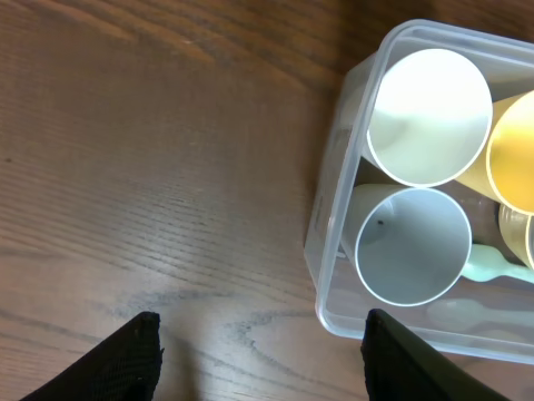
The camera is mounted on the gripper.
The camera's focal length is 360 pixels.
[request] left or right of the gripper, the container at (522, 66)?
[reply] right
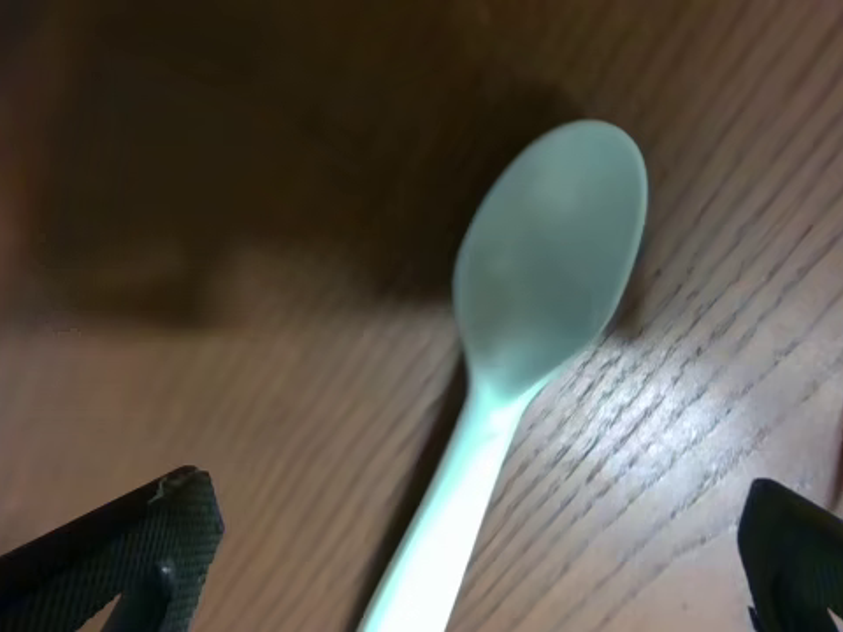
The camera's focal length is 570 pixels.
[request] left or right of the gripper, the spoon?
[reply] right
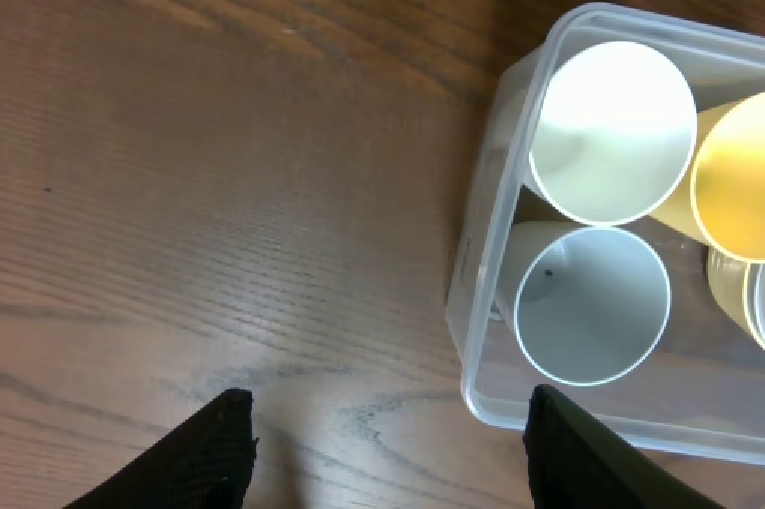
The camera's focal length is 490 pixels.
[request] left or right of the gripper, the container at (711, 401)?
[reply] right
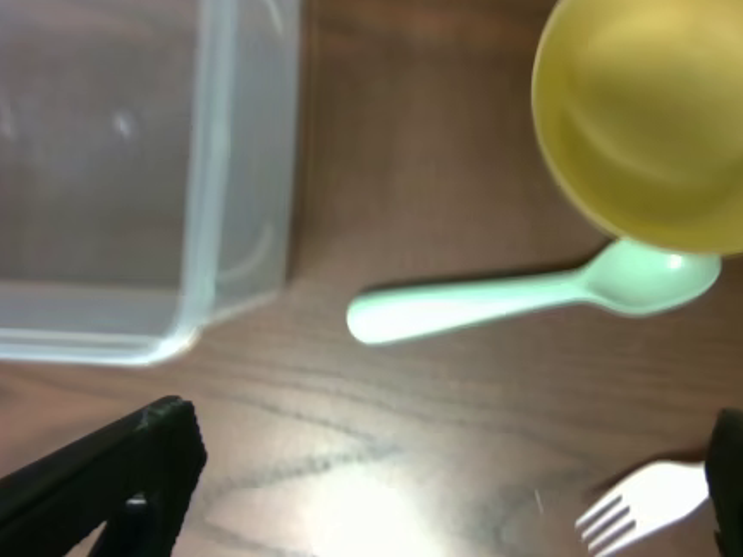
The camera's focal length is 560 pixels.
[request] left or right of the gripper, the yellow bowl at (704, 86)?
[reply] right
